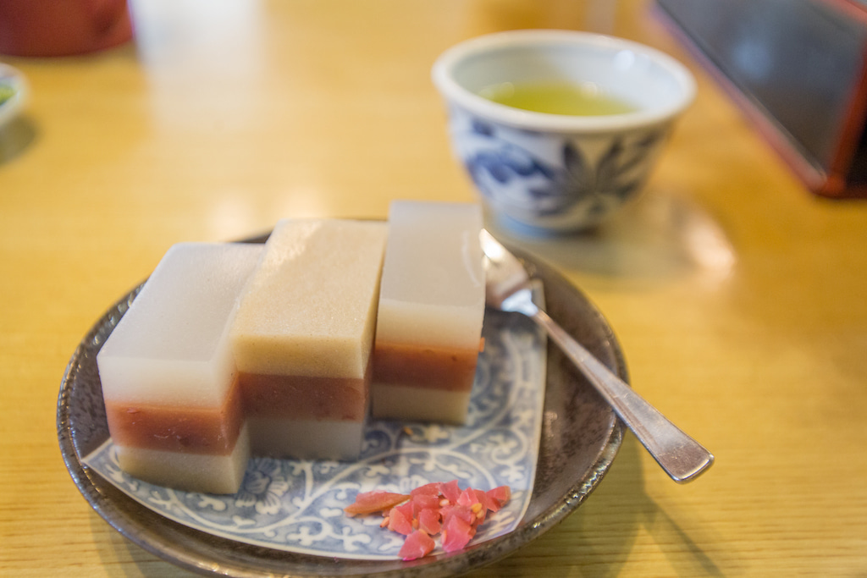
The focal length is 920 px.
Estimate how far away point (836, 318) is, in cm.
31.3
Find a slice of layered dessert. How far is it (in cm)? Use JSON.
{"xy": [181, 372], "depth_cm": 21.9}
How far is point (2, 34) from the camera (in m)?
0.445
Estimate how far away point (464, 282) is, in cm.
25.0
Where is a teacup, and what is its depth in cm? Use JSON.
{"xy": [559, 142], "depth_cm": 29.9}
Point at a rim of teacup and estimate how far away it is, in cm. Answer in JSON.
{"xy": [558, 120], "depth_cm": 29.5}
